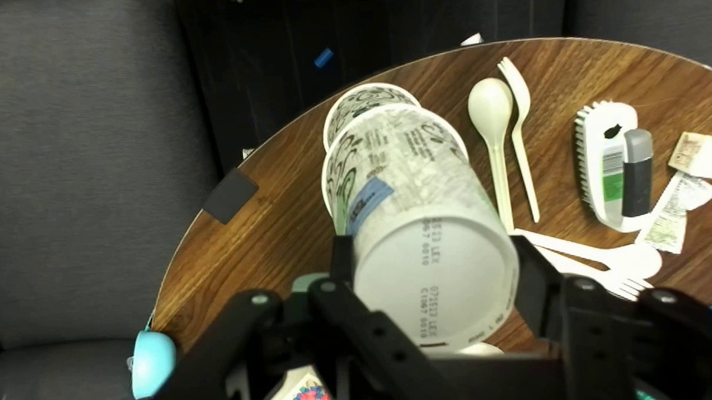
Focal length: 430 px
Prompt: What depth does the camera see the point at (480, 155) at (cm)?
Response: 38.3 cm.

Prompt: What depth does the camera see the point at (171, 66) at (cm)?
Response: 104.6 cm.

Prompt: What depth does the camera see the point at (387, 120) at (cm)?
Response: 21.4 cm.

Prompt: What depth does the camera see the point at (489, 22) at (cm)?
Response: 141.2 cm.

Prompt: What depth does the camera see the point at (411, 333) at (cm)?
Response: 15.7 cm.

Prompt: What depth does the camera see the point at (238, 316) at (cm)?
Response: 10.7 cm.

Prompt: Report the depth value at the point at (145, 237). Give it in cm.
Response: 112.0 cm.

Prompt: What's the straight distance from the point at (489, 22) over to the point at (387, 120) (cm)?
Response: 137.7 cm.

